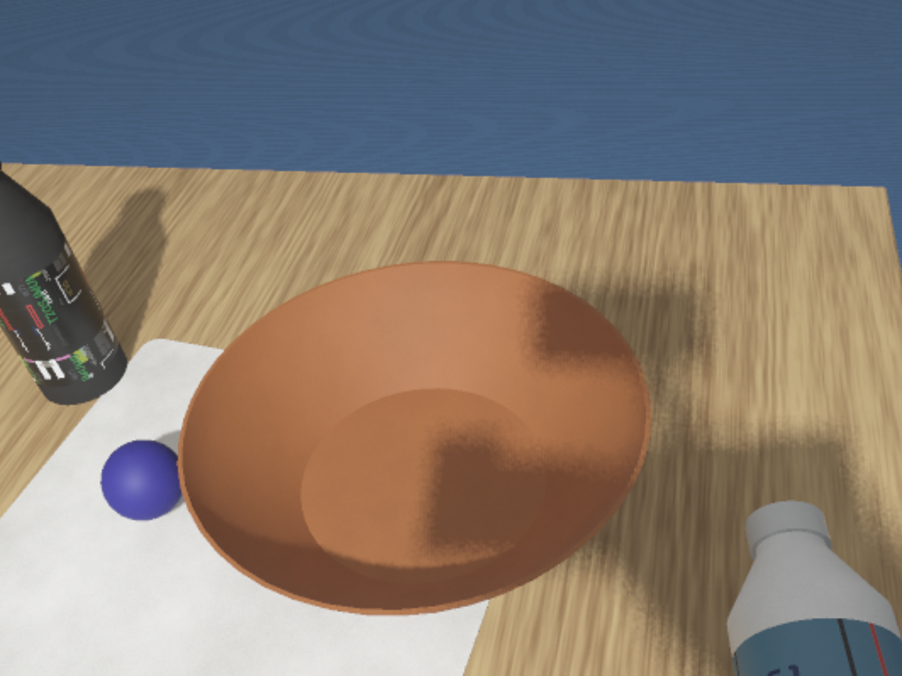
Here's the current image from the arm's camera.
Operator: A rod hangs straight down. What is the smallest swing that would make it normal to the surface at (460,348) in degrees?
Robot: 47
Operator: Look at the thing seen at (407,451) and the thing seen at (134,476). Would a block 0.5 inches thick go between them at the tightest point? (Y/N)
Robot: Y
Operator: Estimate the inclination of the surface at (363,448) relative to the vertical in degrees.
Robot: 90
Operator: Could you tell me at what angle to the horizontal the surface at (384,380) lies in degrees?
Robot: 44
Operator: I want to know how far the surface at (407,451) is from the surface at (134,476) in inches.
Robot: 5.2
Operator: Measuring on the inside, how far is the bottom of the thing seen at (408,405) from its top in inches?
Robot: 2.0
